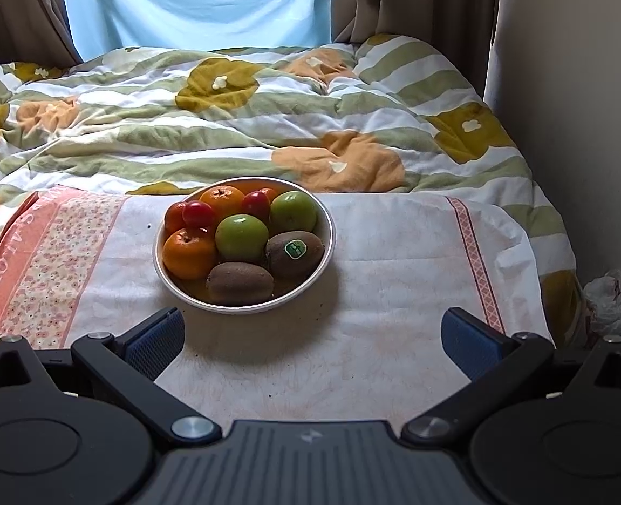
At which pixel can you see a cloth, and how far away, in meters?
(389,315), 0.402 meters

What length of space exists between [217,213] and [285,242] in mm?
91

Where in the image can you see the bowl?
(328, 255)

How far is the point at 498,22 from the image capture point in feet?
3.840

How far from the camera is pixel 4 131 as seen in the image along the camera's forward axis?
0.928 m

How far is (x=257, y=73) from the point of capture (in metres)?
1.026

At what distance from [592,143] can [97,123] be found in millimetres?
1326

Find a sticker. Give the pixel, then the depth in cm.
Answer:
[294, 252], 39.8 cm

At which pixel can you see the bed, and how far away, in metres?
(249, 121), 0.946 metres

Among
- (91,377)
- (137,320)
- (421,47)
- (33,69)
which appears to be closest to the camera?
(91,377)

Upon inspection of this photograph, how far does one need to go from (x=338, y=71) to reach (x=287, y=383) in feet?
3.525

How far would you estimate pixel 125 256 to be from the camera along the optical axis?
455mm

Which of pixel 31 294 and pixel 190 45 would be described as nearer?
pixel 31 294

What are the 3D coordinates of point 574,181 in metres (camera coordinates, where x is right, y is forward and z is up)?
(0.707, 0.896, 0.174)

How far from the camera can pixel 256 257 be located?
1.350 ft

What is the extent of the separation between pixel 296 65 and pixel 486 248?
940 millimetres

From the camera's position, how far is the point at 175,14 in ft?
4.509

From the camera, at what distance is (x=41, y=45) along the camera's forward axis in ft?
4.113

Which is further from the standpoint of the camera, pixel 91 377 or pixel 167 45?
pixel 167 45

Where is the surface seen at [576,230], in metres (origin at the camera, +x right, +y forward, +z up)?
(0.709, 0.905, 0.043)

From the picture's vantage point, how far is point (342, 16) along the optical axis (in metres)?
1.247
